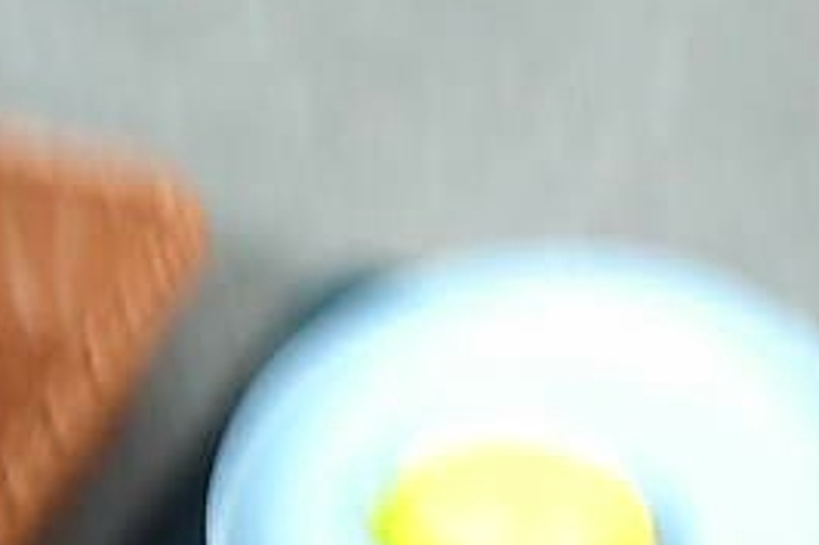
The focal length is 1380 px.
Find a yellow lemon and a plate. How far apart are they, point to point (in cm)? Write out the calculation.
Yellow lemon: at (515, 540), depth ≈ 35.0 cm
Plate: at (638, 361), depth ≈ 44.2 cm
Difference across the image ≈ 6.2 cm
Depth difference = 44.2 - 35.0 = 9.2 cm
Distance = sqrt(difference across the image^2 + depth difference^2) = sqrt(6.2^2 + 9.2^2) = 11.1 cm
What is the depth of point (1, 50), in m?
0.579
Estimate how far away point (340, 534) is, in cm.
40.2
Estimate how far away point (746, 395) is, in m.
0.429
